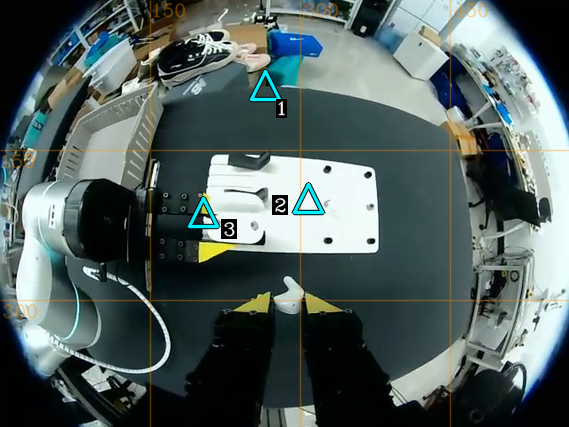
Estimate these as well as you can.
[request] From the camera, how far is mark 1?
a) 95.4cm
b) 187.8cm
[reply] a
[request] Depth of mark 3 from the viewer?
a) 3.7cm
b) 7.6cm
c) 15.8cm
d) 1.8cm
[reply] c
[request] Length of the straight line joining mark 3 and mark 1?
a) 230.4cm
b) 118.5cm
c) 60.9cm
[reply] b
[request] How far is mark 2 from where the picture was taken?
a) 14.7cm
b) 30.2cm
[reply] b
